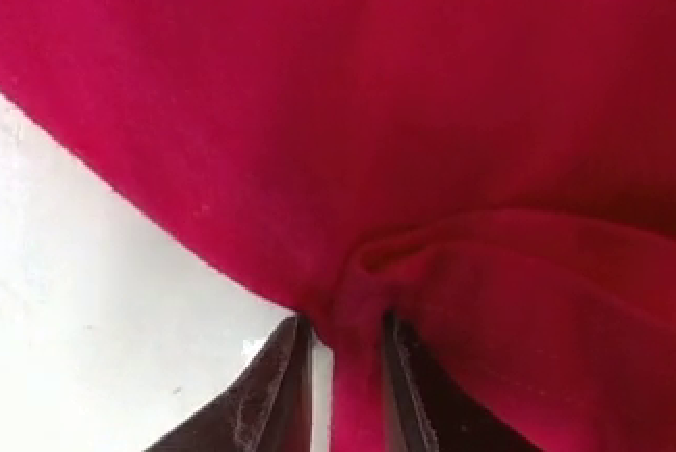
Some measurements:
Say whether the arm needs to shift left or right to align with the red cloth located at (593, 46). Reply in plain English. Answer: The red cloth lies to the gripper's right.
how far away is the red cloth from the camera in this shot
Measure in inches. Roughly is fine. Reply in plain English. Answer: The red cloth lies at roughly 5 inches from the camera.
